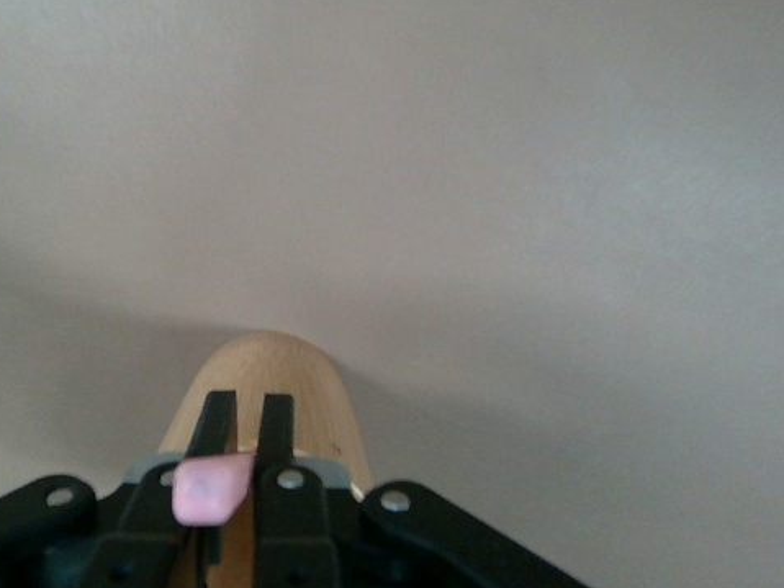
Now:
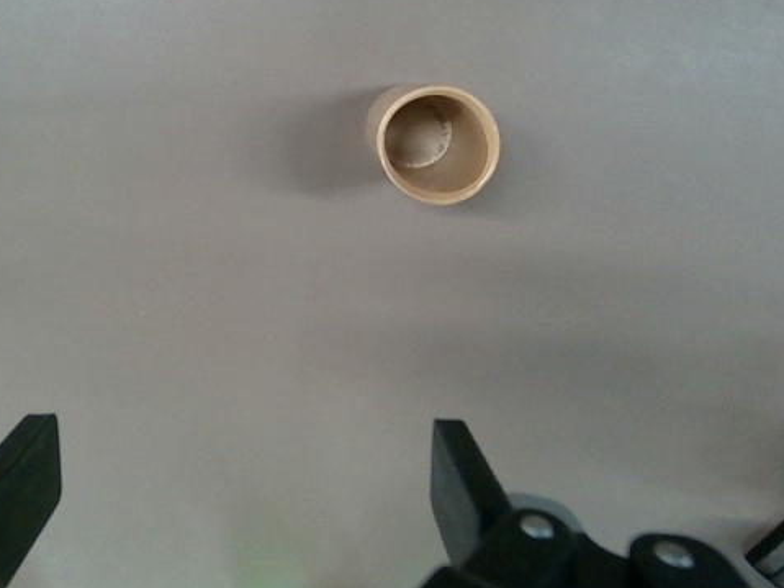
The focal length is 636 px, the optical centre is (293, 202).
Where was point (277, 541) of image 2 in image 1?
out of view
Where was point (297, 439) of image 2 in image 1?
out of view
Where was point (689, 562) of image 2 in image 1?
on the gripper
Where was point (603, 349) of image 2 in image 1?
out of view
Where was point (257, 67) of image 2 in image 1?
[26, 250]
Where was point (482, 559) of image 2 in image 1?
on the gripper
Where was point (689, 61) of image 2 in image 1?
[749, 397]
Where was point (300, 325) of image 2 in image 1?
out of view
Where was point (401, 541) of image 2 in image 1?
out of view
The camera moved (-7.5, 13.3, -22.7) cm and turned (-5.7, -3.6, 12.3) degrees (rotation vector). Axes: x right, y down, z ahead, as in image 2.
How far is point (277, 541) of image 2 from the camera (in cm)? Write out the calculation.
In image 1: out of view, so can't triangulate
Depth ≈ 64.2 cm
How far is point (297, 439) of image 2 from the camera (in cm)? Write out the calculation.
In image 1: out of view, so can't triangulate
Depth ≈ 61.7 cm
